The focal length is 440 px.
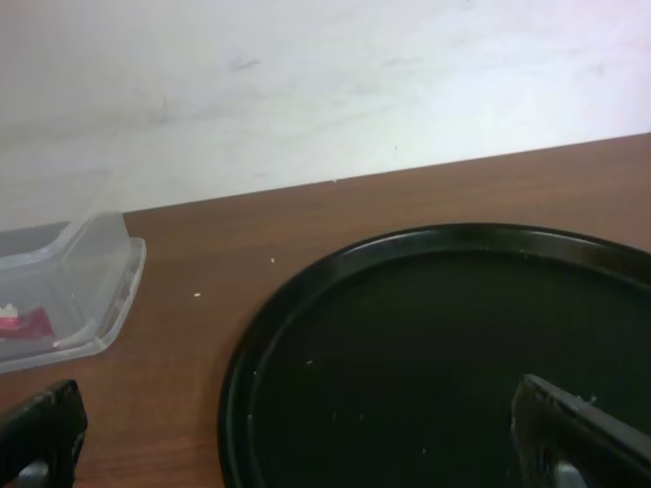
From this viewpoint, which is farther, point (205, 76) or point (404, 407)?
point (205, 76)

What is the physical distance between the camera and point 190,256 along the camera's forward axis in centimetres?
49.6

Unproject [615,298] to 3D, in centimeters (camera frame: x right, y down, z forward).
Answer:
(22.7, 4.3, 35.6)

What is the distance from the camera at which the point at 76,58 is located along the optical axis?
0.523 m

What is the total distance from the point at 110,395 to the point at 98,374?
0.100ft

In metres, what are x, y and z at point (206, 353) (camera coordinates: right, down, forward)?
(-0.098, 0.090, 0.358)

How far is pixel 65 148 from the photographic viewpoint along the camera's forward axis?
0.576 metres

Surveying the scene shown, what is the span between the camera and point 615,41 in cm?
57.6

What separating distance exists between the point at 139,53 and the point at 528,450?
1.914 feet

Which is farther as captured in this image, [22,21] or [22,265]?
[22,21]

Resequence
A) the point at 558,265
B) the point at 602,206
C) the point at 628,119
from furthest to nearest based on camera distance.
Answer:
the point at 628,119 > the point at 602,206 > the point at 558,265

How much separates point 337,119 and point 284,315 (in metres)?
0.323

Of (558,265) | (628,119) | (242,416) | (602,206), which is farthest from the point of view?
(628,119)

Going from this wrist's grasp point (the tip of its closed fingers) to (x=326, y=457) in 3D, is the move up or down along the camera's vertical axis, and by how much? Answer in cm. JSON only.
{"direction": "down", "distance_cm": 9.4}

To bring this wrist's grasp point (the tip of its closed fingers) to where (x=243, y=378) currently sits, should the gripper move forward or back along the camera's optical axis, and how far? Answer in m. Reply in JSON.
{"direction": "forward", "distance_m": 0.213}

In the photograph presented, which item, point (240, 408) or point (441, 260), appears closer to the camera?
point (240, 408)

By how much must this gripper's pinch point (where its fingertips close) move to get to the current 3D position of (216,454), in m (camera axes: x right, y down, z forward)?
(-0.063, 0.100, 0.180)

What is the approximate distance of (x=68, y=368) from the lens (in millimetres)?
360

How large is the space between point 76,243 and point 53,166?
12.32 inches

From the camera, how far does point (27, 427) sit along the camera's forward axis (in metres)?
0.073

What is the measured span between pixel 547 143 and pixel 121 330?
60.1 cm

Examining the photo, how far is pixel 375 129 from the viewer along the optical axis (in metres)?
0.606

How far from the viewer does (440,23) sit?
1.786 feet

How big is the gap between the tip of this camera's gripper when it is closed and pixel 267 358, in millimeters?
249

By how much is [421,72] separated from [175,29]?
1.016ft

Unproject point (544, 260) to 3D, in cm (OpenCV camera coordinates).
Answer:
(19.7, 1.5, 40.7)

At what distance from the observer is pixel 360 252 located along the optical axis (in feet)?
1.408
